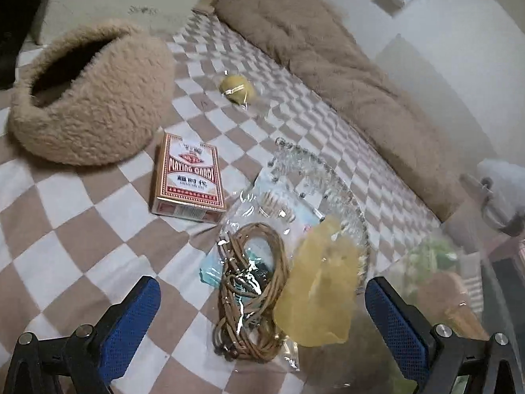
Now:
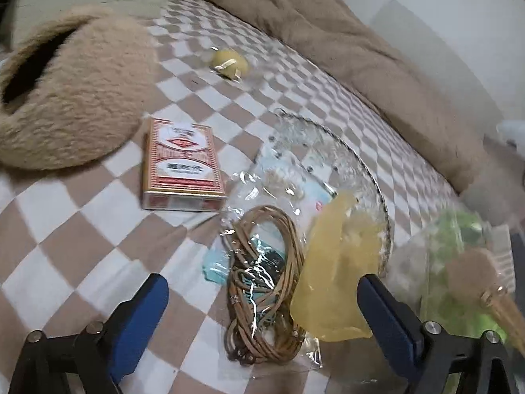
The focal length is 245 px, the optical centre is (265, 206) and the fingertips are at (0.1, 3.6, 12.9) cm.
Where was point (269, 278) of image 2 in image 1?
[257, 285]
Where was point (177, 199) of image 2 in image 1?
[182, 208]
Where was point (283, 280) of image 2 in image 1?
[269, 289]
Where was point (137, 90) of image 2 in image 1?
[156, 106]
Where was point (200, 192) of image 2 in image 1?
[203, 204]
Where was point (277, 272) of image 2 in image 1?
[265, 280]
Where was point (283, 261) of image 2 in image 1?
[270, 272]
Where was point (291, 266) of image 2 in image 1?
[277, 278]
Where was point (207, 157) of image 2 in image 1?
[212, 174]
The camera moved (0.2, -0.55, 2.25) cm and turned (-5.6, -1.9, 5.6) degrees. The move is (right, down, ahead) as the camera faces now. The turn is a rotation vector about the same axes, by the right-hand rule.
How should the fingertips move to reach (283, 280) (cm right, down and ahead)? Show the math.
Same point in image 1: (269, 289)
Lens distortion: small
Without the rotation = (269, 289) rotated by (5.6, 1.9, -5.6) degrees = (284, 262)
Parallax in y = 262 - 280 = -18 px
Pixels from centre = 262 - 206 = 56 px
Depth = (focal length * move down - pixels from centre * move ahead) / parallax = (245 * (-0.55) - 56 * 2.25) / (-18) = (-134.75 - 126) / (-18) = -260.75 / (-18) = 14.5 cm
Right of the camera = (x - centre x) * depth / focal length = (283 - 265) * 14.5 / 245 = 1.1 cm
Down from the camera = (y - centre y) * depth / focal length = (280 - 206) * 14.5 / 245 = 4.4 cm
From the fingertips = (right, down, depth) - fingertips = (1.1, 4.4, 14.5) - (0.1, 3.6, 12.9) = (1.0, 0.8, 1.6) cm
Between the fingers? maybe
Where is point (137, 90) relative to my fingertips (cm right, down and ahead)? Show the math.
Same point in image 1: (156, 106)
Lens distortion: too large to triangulate
Depth ~ 14.2 cm
Right of the camera ~ -9.1 cm
Down from the camera ~ -8.2 cm
From the fingertips = (right, down, depth) - fingertips = (-9.1, -8.2, 14.2) - (0.1, 3.6, 12.9) = (-9.2, -11.8, 1.3) cm
Between the fingers? no
